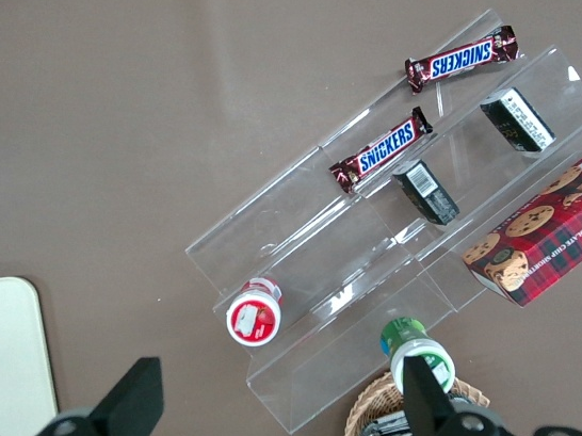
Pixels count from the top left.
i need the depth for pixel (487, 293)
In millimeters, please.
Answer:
587 mm
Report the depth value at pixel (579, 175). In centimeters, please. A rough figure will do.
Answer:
40 cm
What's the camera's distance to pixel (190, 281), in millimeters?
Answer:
605 mm
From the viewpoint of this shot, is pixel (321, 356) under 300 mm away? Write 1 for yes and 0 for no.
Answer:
0
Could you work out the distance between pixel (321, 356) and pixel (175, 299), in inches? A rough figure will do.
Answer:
9 in
